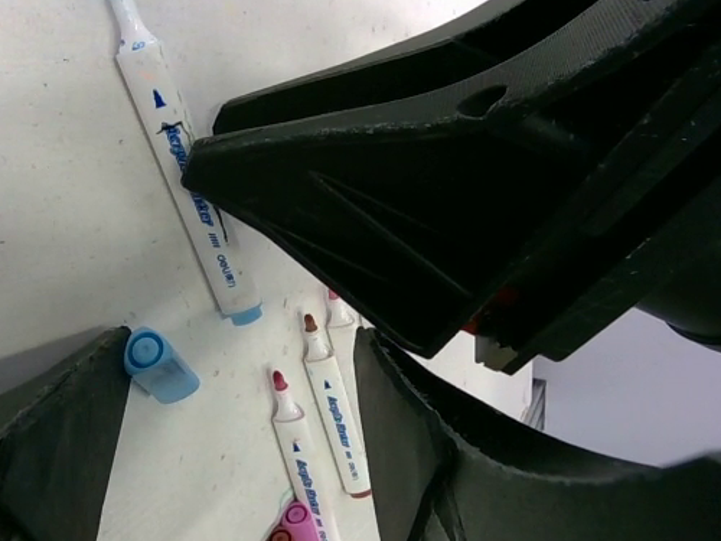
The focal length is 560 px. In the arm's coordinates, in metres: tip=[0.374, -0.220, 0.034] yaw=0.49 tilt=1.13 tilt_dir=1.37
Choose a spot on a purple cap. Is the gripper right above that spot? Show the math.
Purple cap: pixel (297, 520)
Spot straight below the gripper: (169, 320)
Offset right in the picture ≈ 0.066 m
Offset up in the picture ≈ -0.092 m
Picture right, in the arm's axes = (cos(yaw), sin(yaw)) = (cos(0.49), sin(0.49)) = (0.882, 0.471)
Picture up, in the arm's axes = (-sin(yaw), cos(yaw)) = (-0.471, 0.882)
Move = offset right × picture right + offset up × picture up = 0.066 × (0.882, 0.471) + (-0.092) × (-0.471, 0.882) = (0.102, -0.050) m
Goal = tip + move = (0.374, -0.220) + (0.102, -0.050) = (0.476, -0.270) m
Distance to move = √(0.102² + (-0.050)²) = 0.114 m
Lined up (within 0.02 m)? 0.114 ≥ 0.02, so no
